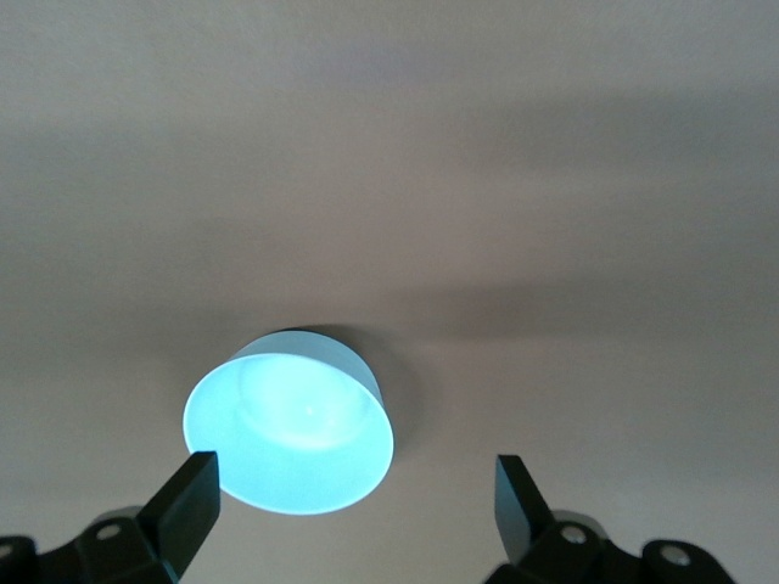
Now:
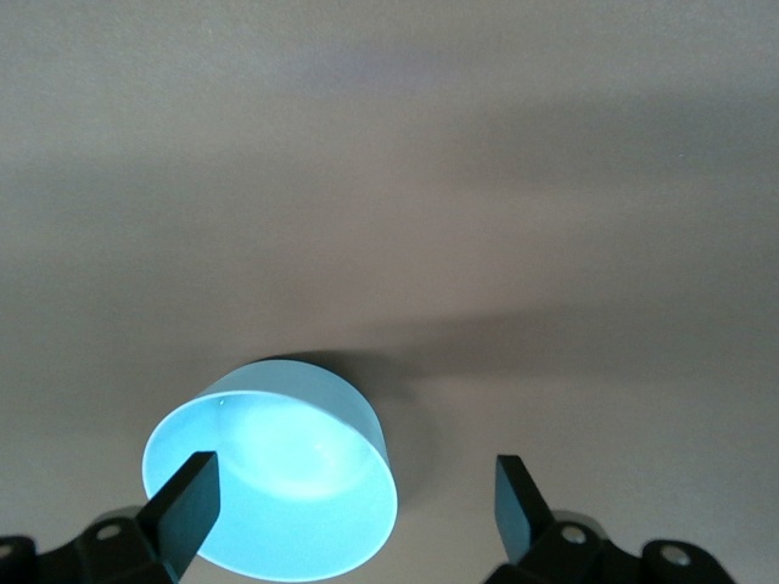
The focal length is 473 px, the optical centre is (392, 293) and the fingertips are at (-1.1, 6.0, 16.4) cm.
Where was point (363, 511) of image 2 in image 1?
[361, 459]
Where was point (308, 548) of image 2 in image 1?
[314, 489]
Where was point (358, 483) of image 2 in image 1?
[358, 436]
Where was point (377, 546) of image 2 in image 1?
[373, 487]
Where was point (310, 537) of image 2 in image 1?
[316, 480]
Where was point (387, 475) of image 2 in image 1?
[385, 428]
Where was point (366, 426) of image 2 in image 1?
[371, 384]
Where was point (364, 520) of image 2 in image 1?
[362, 466]
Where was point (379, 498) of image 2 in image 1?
[375, 449]
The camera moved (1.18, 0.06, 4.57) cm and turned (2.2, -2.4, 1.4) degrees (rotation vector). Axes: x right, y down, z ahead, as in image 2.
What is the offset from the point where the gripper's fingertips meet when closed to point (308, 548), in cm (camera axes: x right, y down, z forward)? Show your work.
Match in image 1: (314, 489)
Lens distortion: small
Without the rotation = (314, 489) rotated by (-2.2, 2.4, -1.4) degrees = (338, 511)
Shift in y = 511 - 548 = -37 px
Pixels from centre = 511 - 293 = 218 px
Depth = (focal length × move down - pixels from centre × move ahead) / shift = (473 × 0.06 - 218 × 4.57) / (-37) = (28.38 - 996.26) / (-37) = -967.88 / (-37) = 26.2 cm
Right of the camera = (x - centre x) × depth / focal length = (308 - 392) × 26.2 / 473 = -4.7 cm
Down from the camera = (y - centre y) × depth / focal length = (548 - 293) × 26.2 / 473 = 14.1 cm
Offset = (right, down, depth) - fingertips = (-4.7, 14.1, 26.2) - (-1.1, 6.0, 16.4) = (-3.6, 8.1, 9.8) cm
Between the fingers? no
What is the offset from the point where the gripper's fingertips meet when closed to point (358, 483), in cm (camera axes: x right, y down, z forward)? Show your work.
Match in image 1: (358, 436)
Lens distortion: small
Without the rotation = (358, 436) rotated by (-2.2, 2.4, -1.4) degrees = (381, 456)
Shift in y = 456 - 483 = -27 px
Pixels from centre = 456 - 293 = 163 px
Depth = (focal length × move down - pixels from centre × move ahead) / shift = (473 × 0.06 - 163 × 4.57) / (-27) = (28.38 - 744.91) / (-27) = -716.53 / (-27) = 26.5 cm
Right of the camera = (x - centre x) × depth / focal length = (358 - 392) × 26.5 / 473 = -1.9 cm
Down from the camera = (y - centre y) × depth / focal length = (483 - 293) × 26.5 / 473 = 10.6 cm
Offset = (right, down, depth) - fingertips = (-1.9, 10.6, 26.5) - (-1.1, 6.0, 16.4) = (-0.8, 4.6, 10.1) cm
Between the fingers? no
